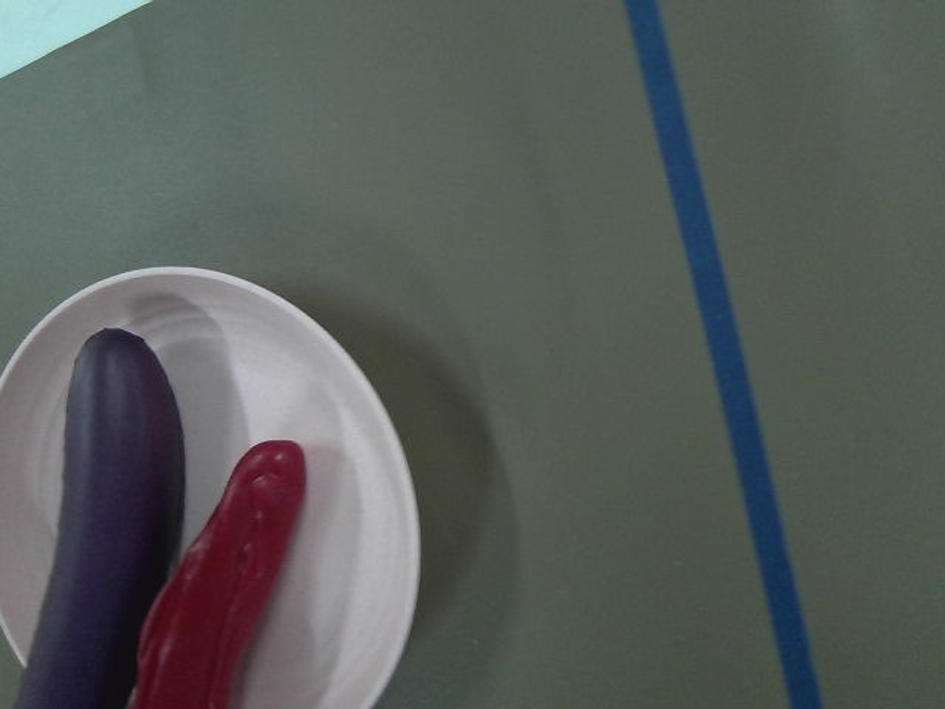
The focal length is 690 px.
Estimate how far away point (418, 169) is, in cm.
25.5
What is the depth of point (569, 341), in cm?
24.4
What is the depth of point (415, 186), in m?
0.26
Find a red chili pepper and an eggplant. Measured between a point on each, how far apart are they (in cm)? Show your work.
Red chili pepper: at (201, 621), depth ≈ 24.9 cm
Eggplant: at (123, 468), depth ≈ 25.6 cm
Difference across the image ≈ 6.3 cm
Depth difference = 25.6 - 24.9 = 0.7 cm
Total distance = sqrt(difference across the image^2 + depth difference^2) = sqrt(6.3^2 + 0.7^2) = 6.3 cm
